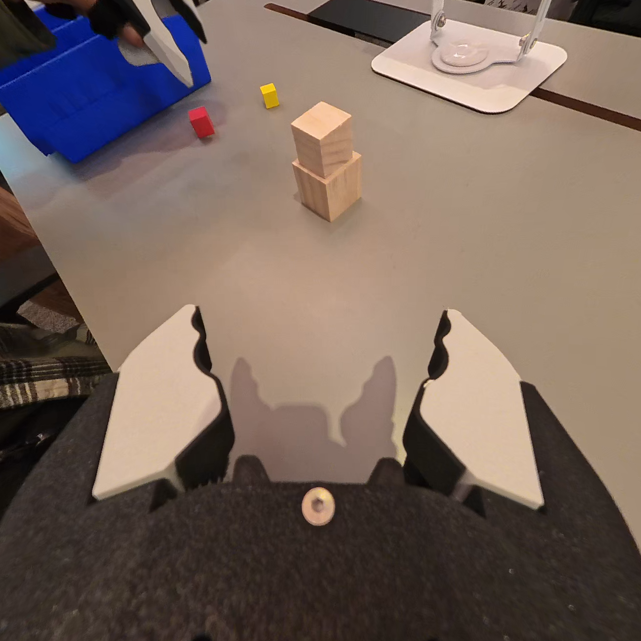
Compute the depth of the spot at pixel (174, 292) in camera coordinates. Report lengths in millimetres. 293 millimetres
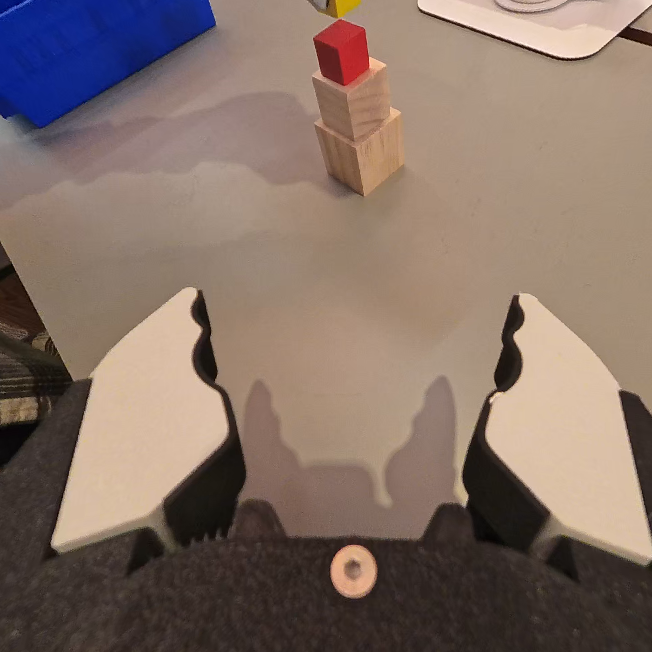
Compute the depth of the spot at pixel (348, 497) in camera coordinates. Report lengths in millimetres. 224 millimetres
